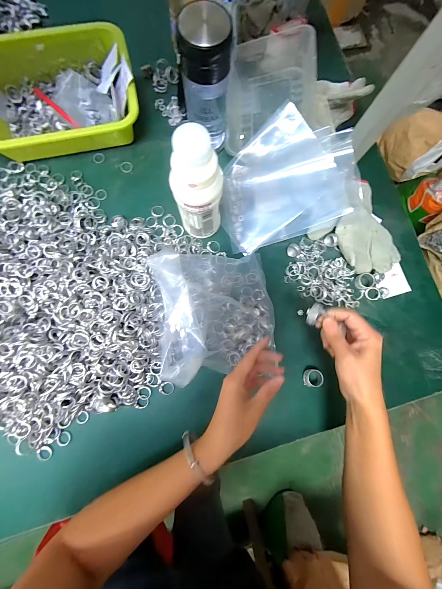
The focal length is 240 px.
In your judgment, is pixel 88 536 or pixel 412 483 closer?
pixel 88 536

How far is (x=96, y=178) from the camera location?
42.9cm

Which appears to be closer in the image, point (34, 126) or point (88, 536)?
point (88, 536)

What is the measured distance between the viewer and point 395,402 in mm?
392

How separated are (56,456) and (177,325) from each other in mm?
314

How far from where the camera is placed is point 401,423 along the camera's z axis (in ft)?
3.643

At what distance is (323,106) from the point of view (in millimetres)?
418

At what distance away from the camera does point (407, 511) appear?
0.870 ft

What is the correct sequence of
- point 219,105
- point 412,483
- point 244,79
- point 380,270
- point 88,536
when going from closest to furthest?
point 88,536, point 219,105, point 380,270, point 244,79, point 412,483

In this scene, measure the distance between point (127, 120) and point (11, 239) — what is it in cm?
27.2

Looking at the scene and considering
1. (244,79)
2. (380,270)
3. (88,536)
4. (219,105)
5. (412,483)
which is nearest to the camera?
(88,536)

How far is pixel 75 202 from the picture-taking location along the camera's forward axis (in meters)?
0.416

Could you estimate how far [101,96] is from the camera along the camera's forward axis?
40.5cm

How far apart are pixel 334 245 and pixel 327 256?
2.2cm

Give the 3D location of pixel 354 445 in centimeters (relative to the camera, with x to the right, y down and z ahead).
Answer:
(16.6, 18.7, 29.3)

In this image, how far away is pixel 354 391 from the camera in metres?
0.273

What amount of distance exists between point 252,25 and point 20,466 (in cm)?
83.4

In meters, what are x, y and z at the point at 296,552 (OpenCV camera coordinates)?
(0.273, 0.931, 0.853)

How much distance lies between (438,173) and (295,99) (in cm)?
102.1

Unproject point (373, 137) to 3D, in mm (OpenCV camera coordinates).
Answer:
(236, -243, 366)

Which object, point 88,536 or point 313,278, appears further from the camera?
point 313,278

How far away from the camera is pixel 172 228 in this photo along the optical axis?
42.3cm

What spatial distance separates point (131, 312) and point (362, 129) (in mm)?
450
